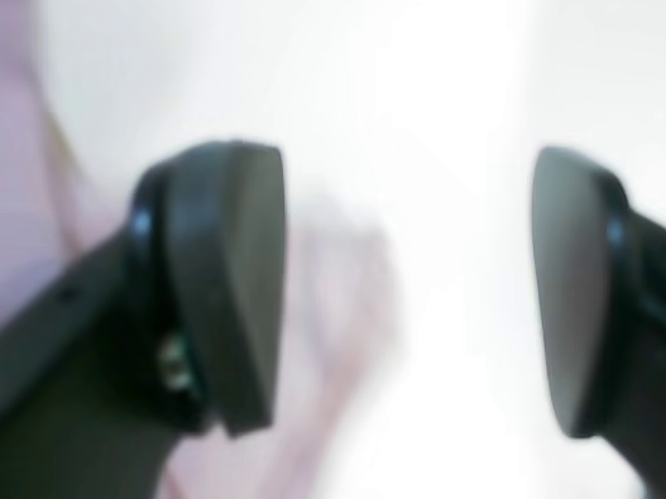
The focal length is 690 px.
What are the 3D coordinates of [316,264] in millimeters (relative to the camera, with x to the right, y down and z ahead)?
(-4, 4, 201)

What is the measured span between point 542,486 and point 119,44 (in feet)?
0.611

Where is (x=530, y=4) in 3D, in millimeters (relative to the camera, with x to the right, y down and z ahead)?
(65, -81, 223)

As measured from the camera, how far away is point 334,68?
0.663 feet

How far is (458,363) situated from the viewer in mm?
216

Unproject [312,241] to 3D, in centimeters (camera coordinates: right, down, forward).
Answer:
(-0.5, -0.2, 20.0)

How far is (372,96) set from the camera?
0.206 meters

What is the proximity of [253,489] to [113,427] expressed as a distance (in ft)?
0.390

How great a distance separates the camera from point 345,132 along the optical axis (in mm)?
203

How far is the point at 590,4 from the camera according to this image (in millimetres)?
230

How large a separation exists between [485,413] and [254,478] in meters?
0.075

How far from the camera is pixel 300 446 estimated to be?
20.0 centimetres

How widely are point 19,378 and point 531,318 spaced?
180mm

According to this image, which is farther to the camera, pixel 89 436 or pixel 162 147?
pixel 162 147

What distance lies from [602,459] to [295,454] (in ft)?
0.363

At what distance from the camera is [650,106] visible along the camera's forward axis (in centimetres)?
23.9

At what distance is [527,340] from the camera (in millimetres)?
223

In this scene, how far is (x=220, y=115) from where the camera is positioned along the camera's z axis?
7.56 inches

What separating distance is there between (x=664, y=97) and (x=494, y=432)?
0.443 ft
